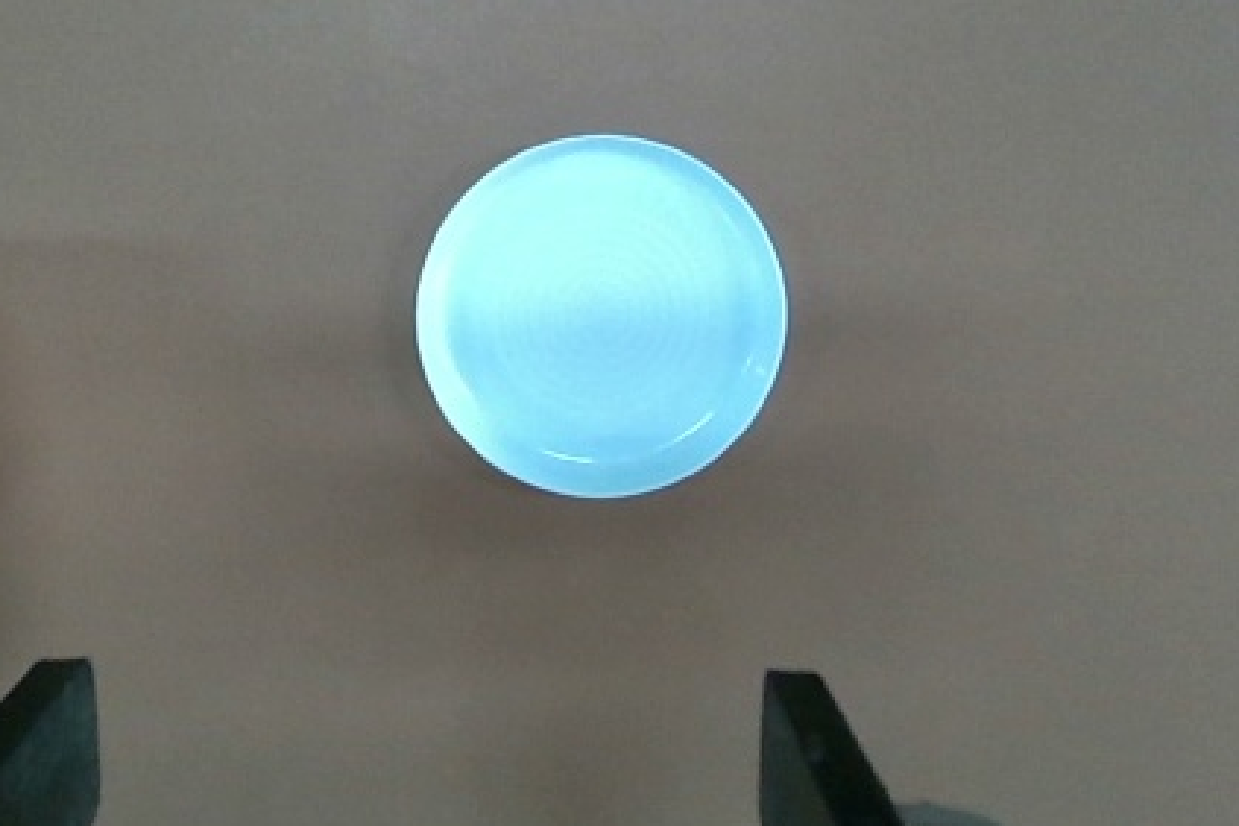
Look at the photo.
| the light blue plate physical width (centimeters) | 18.4 |
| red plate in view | NO |
